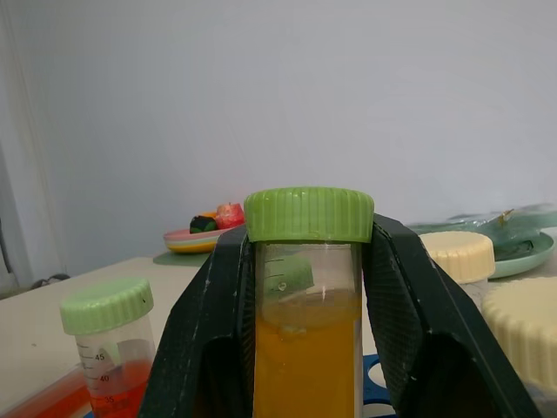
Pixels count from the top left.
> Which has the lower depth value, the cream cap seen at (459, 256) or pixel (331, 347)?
pixel (331, 347)
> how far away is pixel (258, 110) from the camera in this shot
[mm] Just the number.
779
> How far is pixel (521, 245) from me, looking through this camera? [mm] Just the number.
387
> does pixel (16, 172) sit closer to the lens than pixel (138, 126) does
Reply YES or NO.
NO
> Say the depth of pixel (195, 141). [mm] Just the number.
857
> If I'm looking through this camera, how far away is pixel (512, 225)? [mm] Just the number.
393
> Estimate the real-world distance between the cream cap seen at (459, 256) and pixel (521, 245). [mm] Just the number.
321
